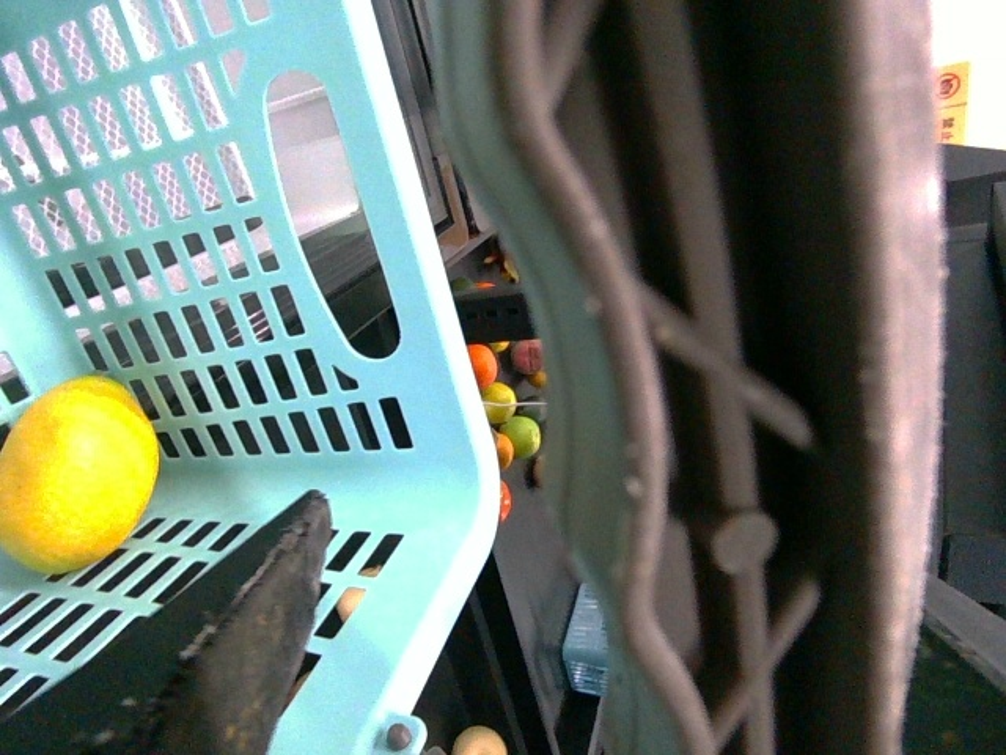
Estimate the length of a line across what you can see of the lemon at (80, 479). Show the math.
True size ~ 8.0 cm
Endpoints: (80, 376), (80, 568)
Size in the image = 568 - 376 = 192 px
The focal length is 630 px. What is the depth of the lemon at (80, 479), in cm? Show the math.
Distance from the camera = focal length * true size / size in the image = 630 * 8.0 / 192 = 26.2 cm
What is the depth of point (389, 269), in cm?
23.4
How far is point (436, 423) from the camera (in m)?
0.257
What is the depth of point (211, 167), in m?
0.229
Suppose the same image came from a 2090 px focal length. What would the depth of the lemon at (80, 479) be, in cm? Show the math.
Distance from the camera = focal length * true size / size in the image = 2090 * 8.0 / 192 = 87.1 cm
